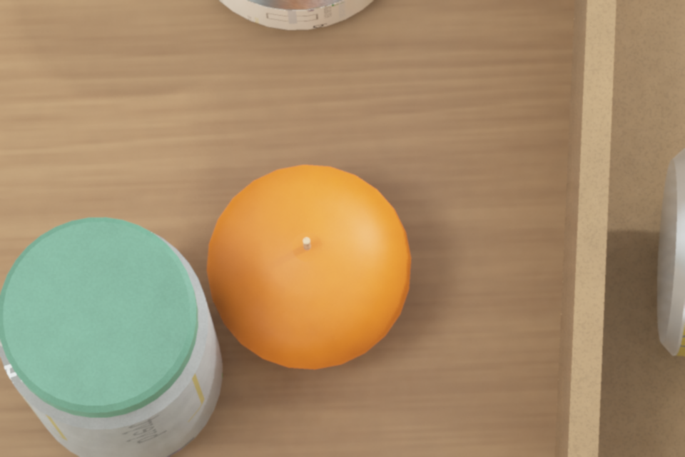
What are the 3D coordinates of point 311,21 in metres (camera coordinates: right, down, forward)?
(-0.012, -0.077, 1.049)

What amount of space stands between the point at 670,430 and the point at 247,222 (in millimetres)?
176

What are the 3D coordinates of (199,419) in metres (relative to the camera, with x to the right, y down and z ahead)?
(-0.051, 0.068, 1.004)

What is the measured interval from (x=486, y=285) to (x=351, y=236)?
3.24 inches

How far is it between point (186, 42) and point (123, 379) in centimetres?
19.2

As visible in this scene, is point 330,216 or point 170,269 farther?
point 330,216

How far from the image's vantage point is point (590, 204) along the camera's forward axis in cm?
97.1

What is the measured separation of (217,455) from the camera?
1029 mm

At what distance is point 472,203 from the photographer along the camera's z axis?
1.048 m

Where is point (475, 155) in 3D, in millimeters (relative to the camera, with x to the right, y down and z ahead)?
(50, -27, 1052)

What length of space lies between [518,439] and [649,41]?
159 mm

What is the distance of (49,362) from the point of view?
0.914 metres

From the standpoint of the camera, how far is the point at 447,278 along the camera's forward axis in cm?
104.2

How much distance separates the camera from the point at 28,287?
920 mm

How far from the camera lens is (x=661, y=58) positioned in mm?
1057

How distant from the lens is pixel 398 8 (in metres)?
1.065

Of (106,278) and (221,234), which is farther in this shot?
(221,234)

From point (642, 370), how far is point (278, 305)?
145 millimetres

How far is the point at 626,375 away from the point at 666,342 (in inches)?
1.65

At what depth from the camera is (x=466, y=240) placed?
3.429ft
